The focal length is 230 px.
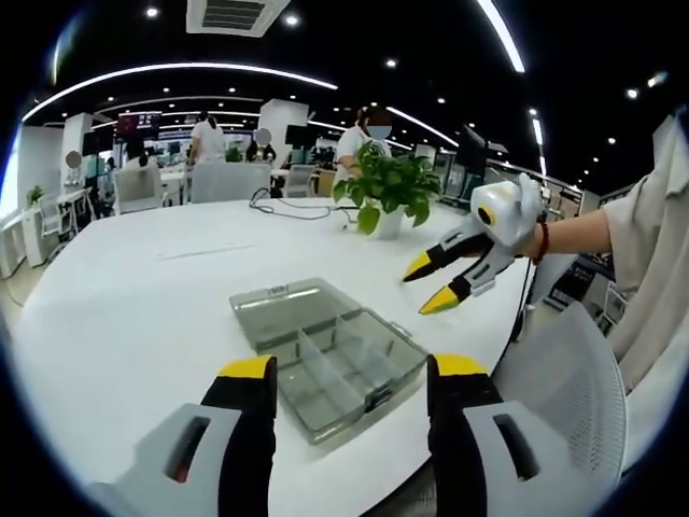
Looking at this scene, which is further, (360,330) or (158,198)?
(158,198)

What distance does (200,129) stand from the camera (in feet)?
5.241

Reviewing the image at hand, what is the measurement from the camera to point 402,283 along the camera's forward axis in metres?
0.481

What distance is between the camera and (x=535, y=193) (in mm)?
161

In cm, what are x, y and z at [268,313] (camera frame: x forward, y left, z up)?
(28.2, 10.8, -7.5)

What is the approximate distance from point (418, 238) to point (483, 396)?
810 mm

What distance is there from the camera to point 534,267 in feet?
2.558

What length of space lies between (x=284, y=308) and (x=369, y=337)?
12.3cm

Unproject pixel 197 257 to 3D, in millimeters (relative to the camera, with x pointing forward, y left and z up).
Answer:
(434, 347, -1)

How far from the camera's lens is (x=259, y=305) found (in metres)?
0.294

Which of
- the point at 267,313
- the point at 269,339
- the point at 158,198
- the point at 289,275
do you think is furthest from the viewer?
the point at 158,198

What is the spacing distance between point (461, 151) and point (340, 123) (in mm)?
4603

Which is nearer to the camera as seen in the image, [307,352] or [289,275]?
[307,352]

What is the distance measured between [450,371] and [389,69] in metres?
4.647

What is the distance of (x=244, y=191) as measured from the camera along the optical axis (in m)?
1.090

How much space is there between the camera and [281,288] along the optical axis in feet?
1.124

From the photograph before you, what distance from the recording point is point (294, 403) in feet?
0.640
